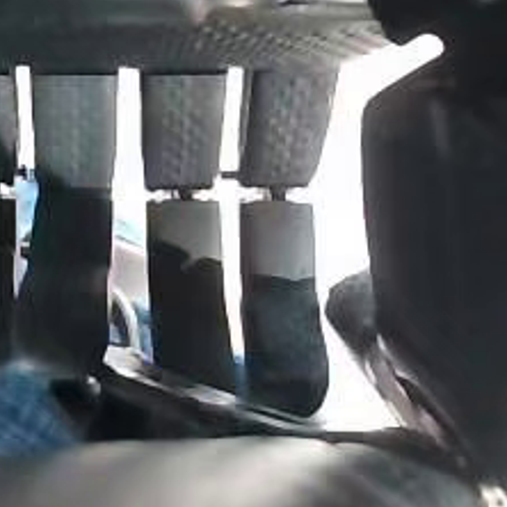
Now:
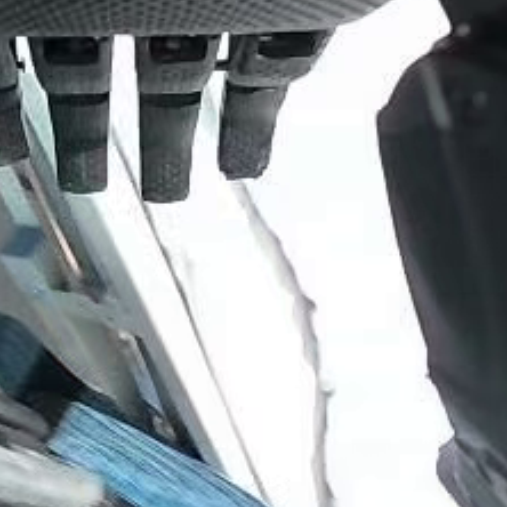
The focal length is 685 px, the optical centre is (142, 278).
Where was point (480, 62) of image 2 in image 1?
on the gripper
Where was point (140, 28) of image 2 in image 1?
on the gripper
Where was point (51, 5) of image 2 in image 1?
on the gripper
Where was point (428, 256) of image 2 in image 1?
on the gripper
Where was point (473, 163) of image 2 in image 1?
on the gripper
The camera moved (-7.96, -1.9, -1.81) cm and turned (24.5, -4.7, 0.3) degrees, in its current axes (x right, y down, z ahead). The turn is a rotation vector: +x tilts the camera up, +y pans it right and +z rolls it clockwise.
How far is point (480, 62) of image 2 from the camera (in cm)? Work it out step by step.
In image 1: it moves with the camera, so can't triangulate
Depth by eye ≈ 6.2 cm
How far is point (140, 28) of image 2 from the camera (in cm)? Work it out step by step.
In image 1: it moves with the camera, so can't triangulate
Depth by eye ≈ 8.1 cm
